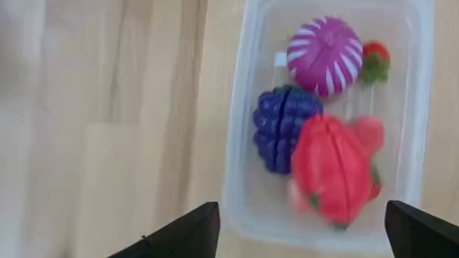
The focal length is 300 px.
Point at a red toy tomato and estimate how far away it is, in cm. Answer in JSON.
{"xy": [336, 184], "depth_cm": 17.3}
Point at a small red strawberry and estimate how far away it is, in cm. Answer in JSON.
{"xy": [377, 56], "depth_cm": 21.7}
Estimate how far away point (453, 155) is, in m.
0.235
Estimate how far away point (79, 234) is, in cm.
24.4
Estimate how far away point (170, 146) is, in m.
0.244
